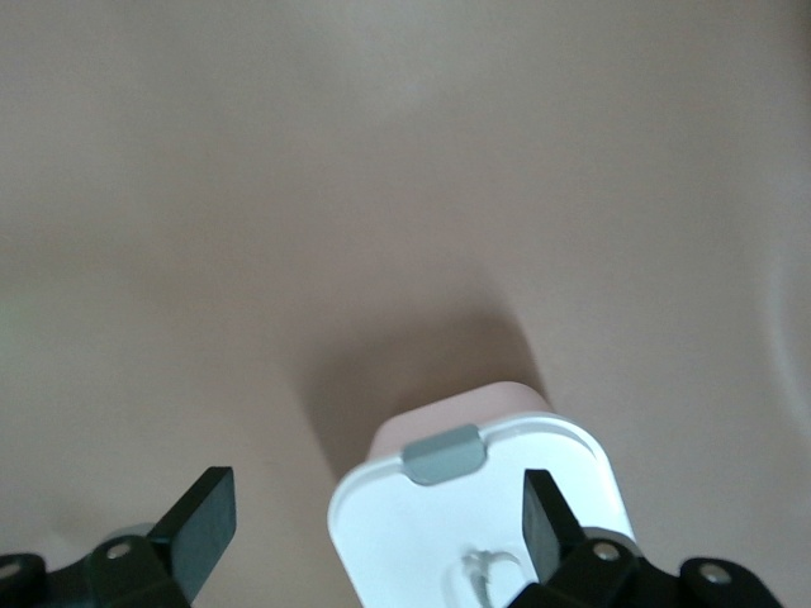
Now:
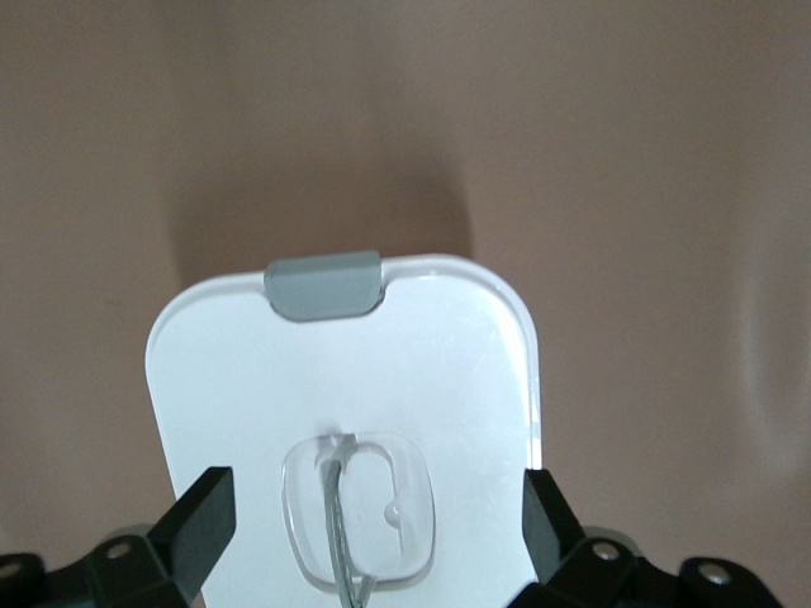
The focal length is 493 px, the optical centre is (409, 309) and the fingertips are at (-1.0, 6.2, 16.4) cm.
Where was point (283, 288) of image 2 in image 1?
[417, 467]
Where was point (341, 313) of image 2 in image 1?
[460, 472]
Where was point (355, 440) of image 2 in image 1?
[489, 553]
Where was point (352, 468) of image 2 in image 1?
[492, 574]
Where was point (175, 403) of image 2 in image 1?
[358, 558]
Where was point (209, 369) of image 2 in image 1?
[377, 530]
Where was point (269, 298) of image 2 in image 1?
[408, 475]
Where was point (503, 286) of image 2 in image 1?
[572, 427]
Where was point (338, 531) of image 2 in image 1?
out of view
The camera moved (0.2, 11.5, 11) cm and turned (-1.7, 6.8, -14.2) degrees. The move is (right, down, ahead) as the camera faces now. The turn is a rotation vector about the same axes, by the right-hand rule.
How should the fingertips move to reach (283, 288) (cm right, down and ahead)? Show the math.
Match in image 1: (417, 467)
Lens distortion: small
Corrected for the turn = (417, 467) rotated by (1.7, -6.8, 14.2) degrees = (322, 443)
Shift in y = 443 - 288 = 155 px
Pixels from centre = 443 - 309 = 134 px
Depth = (focal length * move down - pixels from centre * move ahead) / shift = (493 * 11.5 - 134 * 11) / 155 = (5669.5 - 1474) / 155 = 4195.5 / 155 = 27.1 cm
Right of the camera = (x - centre x) * depth / focal length = (283 - 409) * 27.1 / 493 = -6.9 cm
Down from the camera = (y - centre y) * depth / focal length = (288 - 309) * 27.1 / 493 = -1.2 cm
From the fingertips = (right, down, depth) - fingertips = (-6.9, -1.2, 27.1) - (-1.0, 6.2, 16.4) = (-5.9, -7.4, 10.7) cm
Between the fingers? no
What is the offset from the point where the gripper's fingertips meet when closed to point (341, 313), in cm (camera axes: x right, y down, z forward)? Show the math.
Match in image 1: (460, 472)
Lens distortion: small
Corrected for the turn = (460, 472) rotated by (1.7, -6.8, 14.2) degrees = (362, 456)
Shift in y = 456 - 313 = 143 px
Pixels from centre = 456 - 309 = 147 px
Depth = (focal length * move down - pixels from centre * move ahead) / shift = (493 * 11.5 - 147 * 11) / 143 = (5669.5 - 1617) / 143 = 4052.5 / 143 = 28.3 cm
Right of the camera = (x - centre x) * depth / focal length = (341 - 409) * 28.3 / 493 = -3.9 cm
Down from the camera = (y - centre y) * depth / focal length = (313 - 309) * 28.3 / 493 = 0.2 cm
From the fingertips = (right, down, depth) - fingertips = (-3.9, 0.2, 28.3) - (-1.0, 6.2, 16.4) = (-2.9, -6.0, 11.9) cm
Between the fingers? no
